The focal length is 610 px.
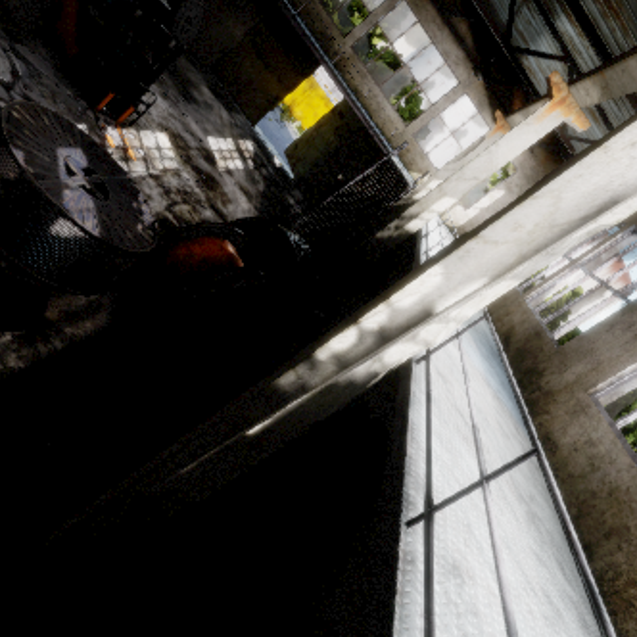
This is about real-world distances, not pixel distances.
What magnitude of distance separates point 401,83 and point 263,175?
30616 mm

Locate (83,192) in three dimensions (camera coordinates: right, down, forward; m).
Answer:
(-2.60, -1.37, 7.17)

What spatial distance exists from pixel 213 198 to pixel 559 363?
1057 centimetres

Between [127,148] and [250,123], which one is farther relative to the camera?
[250,123]

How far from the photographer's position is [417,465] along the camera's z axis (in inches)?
128

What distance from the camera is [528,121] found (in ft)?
39.7

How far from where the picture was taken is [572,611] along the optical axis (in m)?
4.16

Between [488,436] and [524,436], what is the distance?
2.35 meters

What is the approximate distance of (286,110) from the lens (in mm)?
38010

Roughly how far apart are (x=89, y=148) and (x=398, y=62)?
150ft

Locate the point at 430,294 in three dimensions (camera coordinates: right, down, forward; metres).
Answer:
(0.78, -0.15, 4.19)

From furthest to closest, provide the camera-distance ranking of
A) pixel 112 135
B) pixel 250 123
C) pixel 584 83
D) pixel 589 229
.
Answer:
pixel 250 123
pixel 112 135
pixel 584 83
pixel 589 229

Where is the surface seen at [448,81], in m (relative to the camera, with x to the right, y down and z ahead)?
(15.01, -26.61, 71.82)

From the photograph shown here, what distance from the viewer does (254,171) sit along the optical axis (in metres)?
22.1

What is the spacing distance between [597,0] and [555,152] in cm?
1179

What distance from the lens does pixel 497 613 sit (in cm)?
288

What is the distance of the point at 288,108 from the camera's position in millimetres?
38145

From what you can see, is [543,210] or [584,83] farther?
[584,83]

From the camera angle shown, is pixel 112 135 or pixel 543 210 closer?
pixel 543 210

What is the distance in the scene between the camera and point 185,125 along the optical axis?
1857 cm

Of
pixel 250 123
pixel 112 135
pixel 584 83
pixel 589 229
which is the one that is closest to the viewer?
pixel 589 229

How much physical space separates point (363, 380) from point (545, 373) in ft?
18.9

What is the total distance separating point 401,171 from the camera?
21.5 metres
